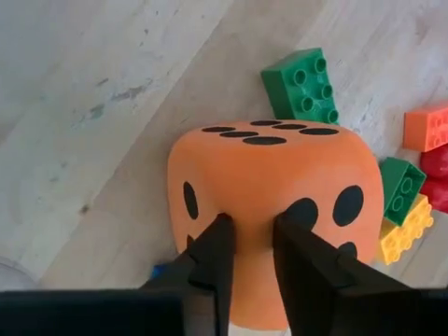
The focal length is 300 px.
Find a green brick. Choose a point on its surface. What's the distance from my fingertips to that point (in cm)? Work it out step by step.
Where the fingertips would meet: at (249, 223), depth: about 11.0 cm
Green brick: at (299, 88), depth: about 17.2 cm
Forward = object depth - fingertip depth = 17.2 - 11.0 = 6.2 cm
Right of the fingertips: about 3.4 cm
Down from the fingertips: about -6.6 cm
Distance = sqrt(forward^2 + right^2 + down^2) = sqrt(6.2^2 + 3.4^2 + (-6.6)^2) = 9.7 cm
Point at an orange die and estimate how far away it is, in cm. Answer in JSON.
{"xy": [255, 169], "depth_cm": 10.7}
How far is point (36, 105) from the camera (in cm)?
13.2
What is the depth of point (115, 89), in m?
0.144
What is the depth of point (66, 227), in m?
0.150
